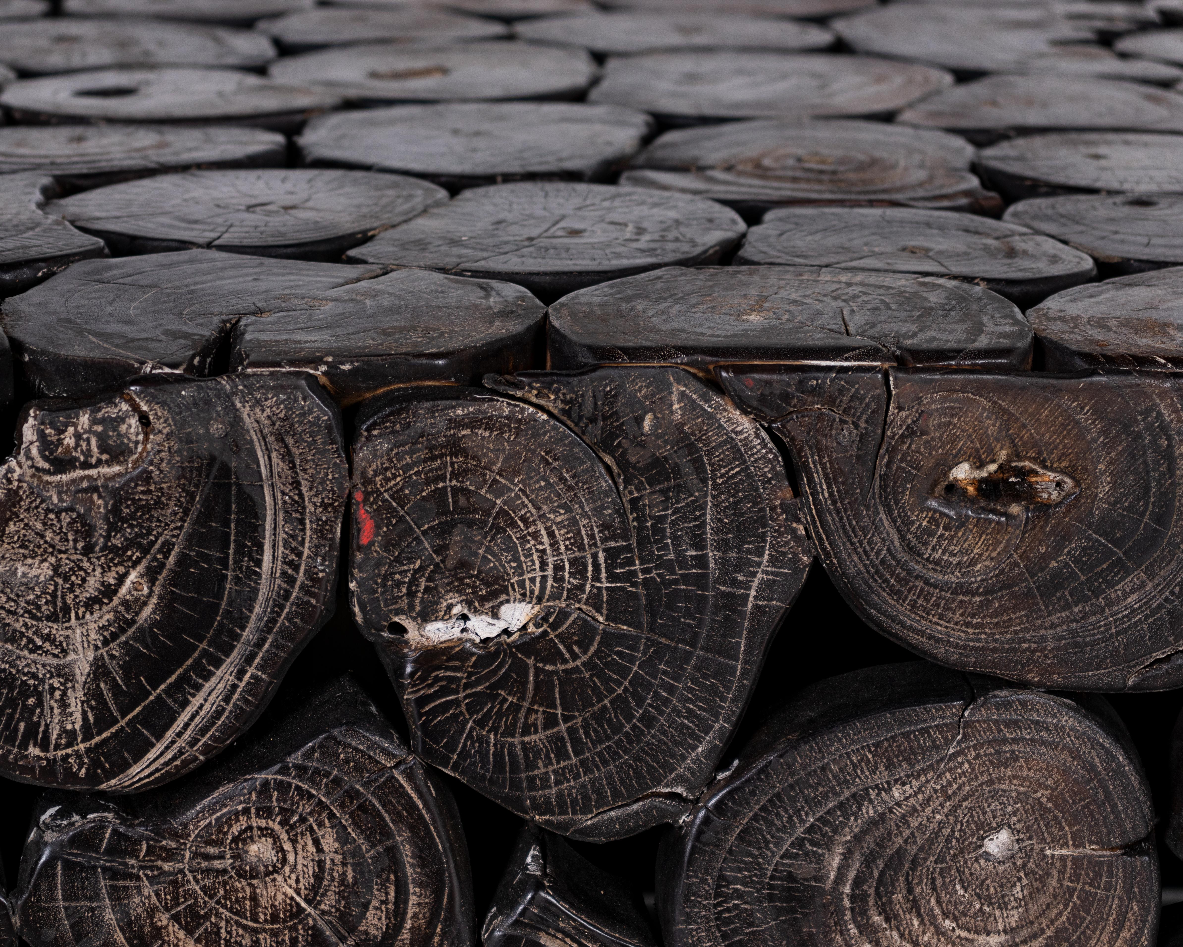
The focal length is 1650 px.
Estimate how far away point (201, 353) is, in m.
0.41
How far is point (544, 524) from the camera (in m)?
0.42
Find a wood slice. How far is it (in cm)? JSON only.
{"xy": [785, 320], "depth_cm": 42.6}
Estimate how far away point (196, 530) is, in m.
0.41
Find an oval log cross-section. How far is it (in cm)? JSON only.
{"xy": [571, 584], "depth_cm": 42.1}
